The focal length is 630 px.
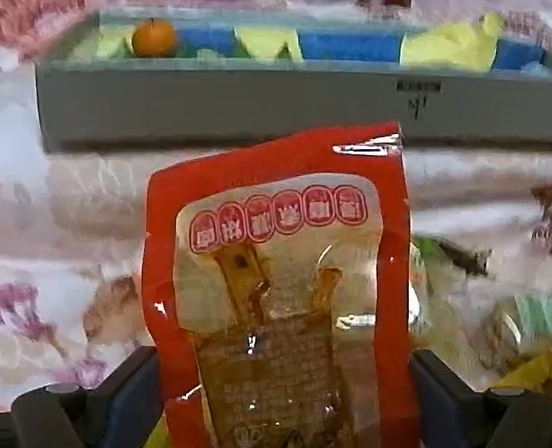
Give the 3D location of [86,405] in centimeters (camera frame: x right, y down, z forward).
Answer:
(-3.3, 3.2, 10.3)

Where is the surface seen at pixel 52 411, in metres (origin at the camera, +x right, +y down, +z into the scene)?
(-0.035, 0.030, 0.091)

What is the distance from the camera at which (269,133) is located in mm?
301

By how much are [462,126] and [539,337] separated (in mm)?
115

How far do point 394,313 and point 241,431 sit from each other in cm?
4.8

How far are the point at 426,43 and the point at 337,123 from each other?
280mm

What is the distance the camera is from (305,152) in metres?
0.175

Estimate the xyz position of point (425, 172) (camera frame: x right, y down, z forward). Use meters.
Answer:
(0.080, -0.027, 0.327)

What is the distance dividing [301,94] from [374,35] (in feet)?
0.906

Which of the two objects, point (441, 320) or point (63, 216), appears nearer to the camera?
point (441, 320)

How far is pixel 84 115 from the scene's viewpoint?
28.1 cm

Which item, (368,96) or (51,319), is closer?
(51,319)

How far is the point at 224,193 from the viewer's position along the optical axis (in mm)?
173

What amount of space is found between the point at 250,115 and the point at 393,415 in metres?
0.189

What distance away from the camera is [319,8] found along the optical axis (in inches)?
24.78

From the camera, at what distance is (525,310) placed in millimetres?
284

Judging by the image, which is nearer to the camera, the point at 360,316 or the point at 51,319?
the point at 360,316

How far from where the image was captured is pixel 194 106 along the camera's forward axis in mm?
288

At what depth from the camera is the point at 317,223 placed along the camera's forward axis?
167 millimetres

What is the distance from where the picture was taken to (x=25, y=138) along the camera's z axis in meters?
0.297

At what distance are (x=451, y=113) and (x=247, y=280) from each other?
19.2 cm

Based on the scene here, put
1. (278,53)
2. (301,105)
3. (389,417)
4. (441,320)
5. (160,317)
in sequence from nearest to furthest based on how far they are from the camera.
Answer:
(389,417) < (160,317) < (441,320) < (301,105) < (278,53)

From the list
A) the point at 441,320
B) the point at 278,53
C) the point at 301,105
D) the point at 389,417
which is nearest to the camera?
the point at 389,417
